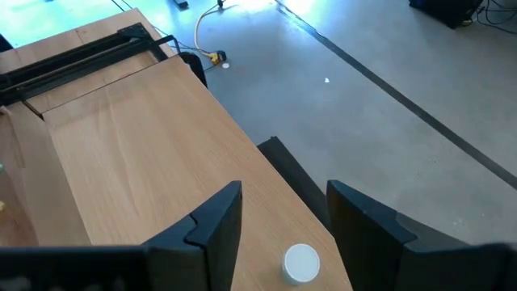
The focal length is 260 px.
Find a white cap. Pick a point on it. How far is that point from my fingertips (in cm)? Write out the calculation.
Where the fingertips would meet: pixel (288, 190), depth ~ 10.9 cm
White cap: pixel (300, 266), depth ~ 18.9 cm
Forward = object depth - fingertip depth = 18.9 - 10.9 = 8.0 cm
Right of the fingertips ~ 1.7 cm
Down from the fingertips ~ 6.9 cm
Straight-line distance = sqrt(forward**2 + right**2 + down**2) = sqrt(8.0**2 + 1.7**2 + 6.9**2) = 10.7 cm
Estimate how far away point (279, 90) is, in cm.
176.3
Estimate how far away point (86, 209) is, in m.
0.271
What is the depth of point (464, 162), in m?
1.480
